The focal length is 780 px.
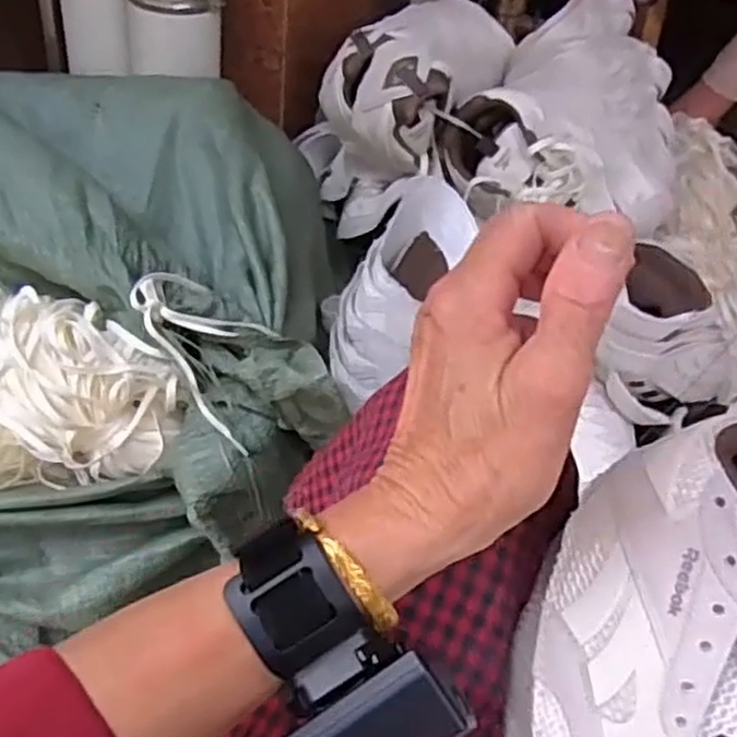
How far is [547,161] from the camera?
83.0 centimetres

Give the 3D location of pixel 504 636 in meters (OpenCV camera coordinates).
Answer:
(0.060, 0.118, 0.348)

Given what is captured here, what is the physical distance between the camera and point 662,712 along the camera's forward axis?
300mm

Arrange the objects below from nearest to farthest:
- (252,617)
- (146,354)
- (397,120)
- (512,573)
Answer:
(252,617) < (512,573) < (146,354) < (397,120)

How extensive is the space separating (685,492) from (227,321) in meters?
0.426

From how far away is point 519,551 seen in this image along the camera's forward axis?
360 millimetres

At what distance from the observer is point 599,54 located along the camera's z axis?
0.974 m

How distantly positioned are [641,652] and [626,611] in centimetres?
1.5

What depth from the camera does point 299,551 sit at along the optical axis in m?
0.258

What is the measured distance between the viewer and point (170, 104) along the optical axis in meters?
0.846

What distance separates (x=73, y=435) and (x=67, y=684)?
439mm

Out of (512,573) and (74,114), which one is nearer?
(512,573)

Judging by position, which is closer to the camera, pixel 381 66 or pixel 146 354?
pixel 146 354

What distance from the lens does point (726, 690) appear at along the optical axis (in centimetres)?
30.0

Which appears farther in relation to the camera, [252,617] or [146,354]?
[146,354]

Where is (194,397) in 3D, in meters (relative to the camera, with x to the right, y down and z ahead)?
(-0.147, 0.025, 0.647)

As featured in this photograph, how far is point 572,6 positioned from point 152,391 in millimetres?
745

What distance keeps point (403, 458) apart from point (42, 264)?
1.769ft

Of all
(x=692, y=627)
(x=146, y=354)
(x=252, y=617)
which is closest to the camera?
(x=252, y=617)

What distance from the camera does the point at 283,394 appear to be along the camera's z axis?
0.603 metres

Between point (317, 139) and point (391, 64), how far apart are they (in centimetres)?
19.2

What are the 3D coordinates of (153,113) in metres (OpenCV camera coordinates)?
(-0.238, -0.282, 0.847)

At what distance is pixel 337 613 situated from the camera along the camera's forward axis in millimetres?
256
